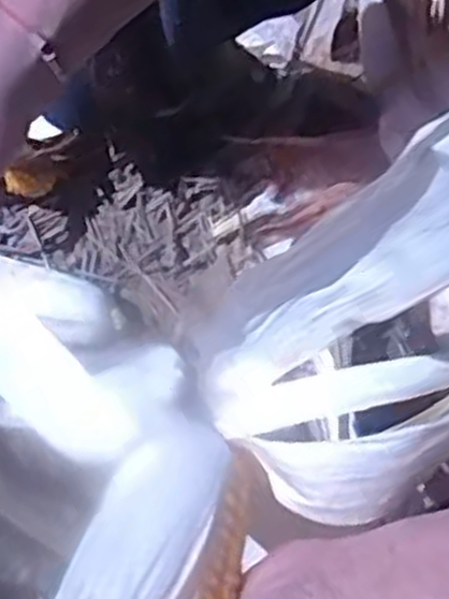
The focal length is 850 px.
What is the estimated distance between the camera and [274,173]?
2.476ft

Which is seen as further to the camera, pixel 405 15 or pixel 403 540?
pixel 405 15

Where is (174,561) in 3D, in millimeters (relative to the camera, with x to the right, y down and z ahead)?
(-16, 80, 272)

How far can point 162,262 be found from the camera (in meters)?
0.779

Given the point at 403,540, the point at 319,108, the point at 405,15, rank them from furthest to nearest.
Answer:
the point at 319,108, the point at 405,15, the point at 403,540

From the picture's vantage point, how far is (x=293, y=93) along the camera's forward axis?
0.790 m

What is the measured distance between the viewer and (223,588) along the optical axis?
281mm

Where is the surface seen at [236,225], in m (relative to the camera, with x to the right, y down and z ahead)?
(0.011, -0.067, 0.762)

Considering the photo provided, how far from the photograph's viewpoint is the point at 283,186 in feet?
2.449

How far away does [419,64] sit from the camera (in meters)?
0.675

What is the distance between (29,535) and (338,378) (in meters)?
0.410

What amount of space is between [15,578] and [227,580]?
388 mm

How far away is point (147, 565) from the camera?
10.53 inches

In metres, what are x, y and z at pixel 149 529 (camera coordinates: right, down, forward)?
(-0.024, 0.073, 0.278)

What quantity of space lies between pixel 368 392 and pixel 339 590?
74 millimetres

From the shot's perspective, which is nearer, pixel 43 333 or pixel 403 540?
pixel 403 540

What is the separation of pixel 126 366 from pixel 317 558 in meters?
0.457

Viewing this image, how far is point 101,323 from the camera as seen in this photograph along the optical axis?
0.721 meters

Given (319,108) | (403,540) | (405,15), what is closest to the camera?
(403,540)

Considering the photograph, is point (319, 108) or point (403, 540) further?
point (319, 108)

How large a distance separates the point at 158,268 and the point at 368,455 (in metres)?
0.496

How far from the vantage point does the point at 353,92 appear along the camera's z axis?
0.776 metres

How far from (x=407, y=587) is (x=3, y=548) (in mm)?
448
